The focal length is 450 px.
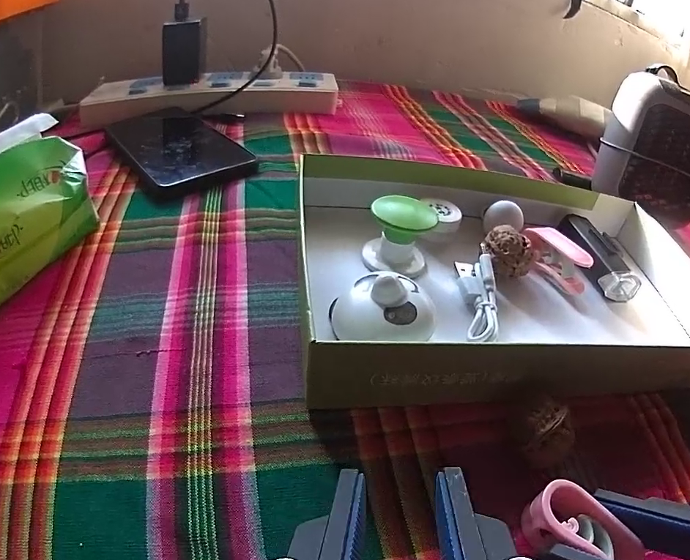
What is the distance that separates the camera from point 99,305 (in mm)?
194

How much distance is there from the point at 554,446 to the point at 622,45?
27.40 inches

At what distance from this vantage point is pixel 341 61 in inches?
21.44

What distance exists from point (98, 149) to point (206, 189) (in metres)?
0.140

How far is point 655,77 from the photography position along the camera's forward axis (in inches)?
10.94

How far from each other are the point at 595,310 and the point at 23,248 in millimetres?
310

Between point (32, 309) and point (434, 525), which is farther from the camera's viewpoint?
point (32, 309)

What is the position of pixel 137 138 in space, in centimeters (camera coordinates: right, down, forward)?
(-16.4, -11.7, 32.1)

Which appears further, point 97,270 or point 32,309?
point 97,270

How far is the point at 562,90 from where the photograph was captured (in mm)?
594

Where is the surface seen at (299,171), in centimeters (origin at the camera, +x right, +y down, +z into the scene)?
(-2.4, -5.6, 22.8)

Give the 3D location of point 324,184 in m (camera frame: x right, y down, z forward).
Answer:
(-0.012, -0.056, 0.259)

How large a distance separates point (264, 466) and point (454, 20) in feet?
1.930

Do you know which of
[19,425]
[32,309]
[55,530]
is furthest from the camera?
[32,309]

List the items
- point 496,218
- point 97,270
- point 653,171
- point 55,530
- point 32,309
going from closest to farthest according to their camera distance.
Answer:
point 55,530, point 32,309, point 97,270, point 496,218, point 653,171

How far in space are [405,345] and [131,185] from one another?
0.235 m

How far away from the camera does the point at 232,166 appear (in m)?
0.289

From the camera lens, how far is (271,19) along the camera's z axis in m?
0.495

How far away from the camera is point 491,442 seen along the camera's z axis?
15.6cm

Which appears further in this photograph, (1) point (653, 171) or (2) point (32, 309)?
(1) point (653, 171)

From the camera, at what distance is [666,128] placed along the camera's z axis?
0.285 m

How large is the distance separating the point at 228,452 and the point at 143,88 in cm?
38.5

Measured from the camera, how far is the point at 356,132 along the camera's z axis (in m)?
0.383
